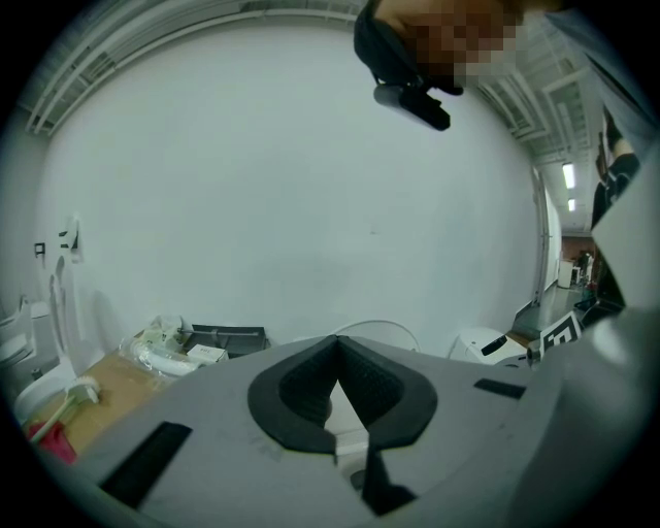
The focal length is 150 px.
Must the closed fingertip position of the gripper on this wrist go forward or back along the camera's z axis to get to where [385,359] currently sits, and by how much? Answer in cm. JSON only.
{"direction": "back", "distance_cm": 3.7}

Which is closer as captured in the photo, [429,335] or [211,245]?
[211,245]

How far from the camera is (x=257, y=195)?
462mm

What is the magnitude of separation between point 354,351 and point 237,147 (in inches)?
26.23

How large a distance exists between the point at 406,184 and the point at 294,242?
19.49 inches

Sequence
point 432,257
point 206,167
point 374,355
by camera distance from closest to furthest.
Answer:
point 374,355 → point 206,167 → point 432,257

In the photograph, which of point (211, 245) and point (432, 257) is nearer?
point (211, 245)

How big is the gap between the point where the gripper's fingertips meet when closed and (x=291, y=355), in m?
0.043

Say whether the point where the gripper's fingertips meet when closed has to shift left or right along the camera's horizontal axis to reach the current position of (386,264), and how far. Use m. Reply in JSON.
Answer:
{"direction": "right", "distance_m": 0.200}

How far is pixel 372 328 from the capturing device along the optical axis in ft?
1.130

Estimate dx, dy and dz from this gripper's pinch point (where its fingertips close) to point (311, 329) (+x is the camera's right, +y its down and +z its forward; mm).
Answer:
(-77, 193, 429)

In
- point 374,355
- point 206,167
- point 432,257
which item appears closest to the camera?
point 374,355

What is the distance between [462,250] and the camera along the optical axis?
0.641m

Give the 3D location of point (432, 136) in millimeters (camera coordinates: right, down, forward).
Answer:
(494, -612, 553)

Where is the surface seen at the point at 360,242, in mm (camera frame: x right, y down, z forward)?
(104, -69, 542)

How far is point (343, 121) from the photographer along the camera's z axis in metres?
0.479

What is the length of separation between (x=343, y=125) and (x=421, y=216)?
0.474m

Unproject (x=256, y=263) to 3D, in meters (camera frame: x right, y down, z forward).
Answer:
(-0.247, 0.004, 0.485)

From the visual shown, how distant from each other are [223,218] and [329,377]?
0.553 meters

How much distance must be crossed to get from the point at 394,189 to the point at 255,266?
58.0 cm

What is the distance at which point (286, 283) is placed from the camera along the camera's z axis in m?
0.509

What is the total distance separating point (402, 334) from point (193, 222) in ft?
2.429

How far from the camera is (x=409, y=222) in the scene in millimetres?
570

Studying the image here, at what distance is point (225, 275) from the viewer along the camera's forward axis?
0.468 meters

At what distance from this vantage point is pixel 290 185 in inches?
18.82

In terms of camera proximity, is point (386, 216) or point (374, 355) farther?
point (386, 216)

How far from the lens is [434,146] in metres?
0.559
